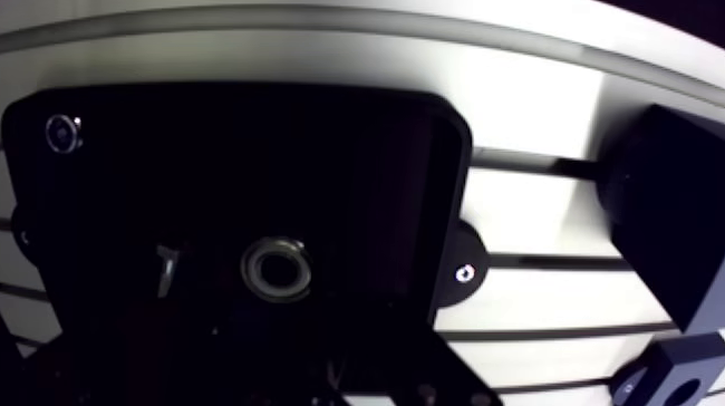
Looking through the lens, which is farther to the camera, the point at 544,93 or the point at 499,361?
the point at 499,361

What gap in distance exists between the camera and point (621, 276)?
7.96 inches

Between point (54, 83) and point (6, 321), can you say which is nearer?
point (54, 83)

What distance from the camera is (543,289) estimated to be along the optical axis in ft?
0.67

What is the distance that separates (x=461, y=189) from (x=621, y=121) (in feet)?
0.28

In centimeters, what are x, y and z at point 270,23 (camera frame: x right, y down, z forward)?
(-3.5, -6.8, 15.0)

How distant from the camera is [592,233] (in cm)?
18.8

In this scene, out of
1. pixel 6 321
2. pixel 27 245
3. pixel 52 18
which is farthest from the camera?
pixel 6 321

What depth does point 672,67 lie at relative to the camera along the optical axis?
15.0cm

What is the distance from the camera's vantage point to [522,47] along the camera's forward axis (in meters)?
0.15

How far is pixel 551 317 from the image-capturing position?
0.697 feet

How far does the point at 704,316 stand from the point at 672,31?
12.2cm

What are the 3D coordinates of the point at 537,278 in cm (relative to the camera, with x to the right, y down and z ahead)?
(8.8, 3.7, 20.0)

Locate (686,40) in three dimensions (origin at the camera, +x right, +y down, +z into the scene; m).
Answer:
(0.148, -0.075, 0.143)

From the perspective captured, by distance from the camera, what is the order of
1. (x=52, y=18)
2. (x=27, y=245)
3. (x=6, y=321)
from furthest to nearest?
(x=6, y=321) > (x=27, y=245) > (x=52, y=18)

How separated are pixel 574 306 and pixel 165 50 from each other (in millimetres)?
234

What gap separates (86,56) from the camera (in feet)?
0.47

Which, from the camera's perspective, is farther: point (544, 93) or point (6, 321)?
point (6, 321)

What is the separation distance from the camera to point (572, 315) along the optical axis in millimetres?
213

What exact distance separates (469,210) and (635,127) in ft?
0.29

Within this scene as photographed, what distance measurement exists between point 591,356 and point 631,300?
1.85 inches

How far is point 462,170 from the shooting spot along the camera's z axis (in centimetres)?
15.3

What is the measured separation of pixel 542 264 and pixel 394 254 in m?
0.08
